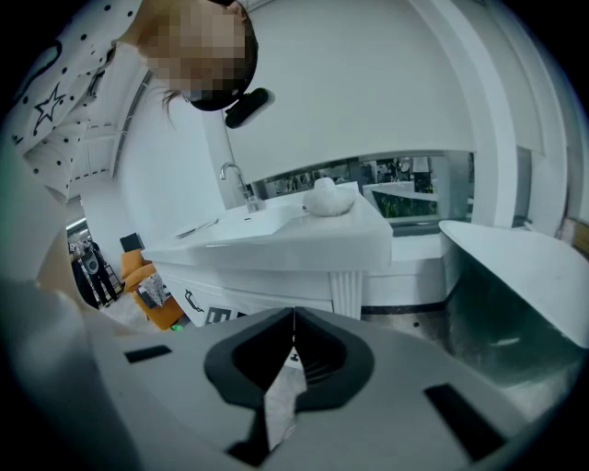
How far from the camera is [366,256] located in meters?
0.136

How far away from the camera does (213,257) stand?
0.228 metres

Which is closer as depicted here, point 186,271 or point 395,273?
point 186,271

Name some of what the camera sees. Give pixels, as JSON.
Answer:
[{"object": "sink", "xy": [277, 231]}]

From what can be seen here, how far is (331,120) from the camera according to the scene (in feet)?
1.889

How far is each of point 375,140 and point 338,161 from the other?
0.225 m

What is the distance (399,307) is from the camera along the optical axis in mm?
710

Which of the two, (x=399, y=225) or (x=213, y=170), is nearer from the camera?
(x=213, y=170)

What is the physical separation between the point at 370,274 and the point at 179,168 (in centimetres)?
149.8

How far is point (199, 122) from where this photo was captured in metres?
0.614

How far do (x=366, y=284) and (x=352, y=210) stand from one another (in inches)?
23.55

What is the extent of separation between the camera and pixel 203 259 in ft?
0.802

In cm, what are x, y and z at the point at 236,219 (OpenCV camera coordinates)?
(-31.2, -10.2, 68.7)

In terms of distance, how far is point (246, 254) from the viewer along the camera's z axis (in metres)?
0.194

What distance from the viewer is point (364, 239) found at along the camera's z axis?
0.130m

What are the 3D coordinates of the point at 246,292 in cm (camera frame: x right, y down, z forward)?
(-12.2, 13.0, 31.1)

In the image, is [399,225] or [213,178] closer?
[213,178]

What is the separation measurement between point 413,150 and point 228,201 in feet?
3.634
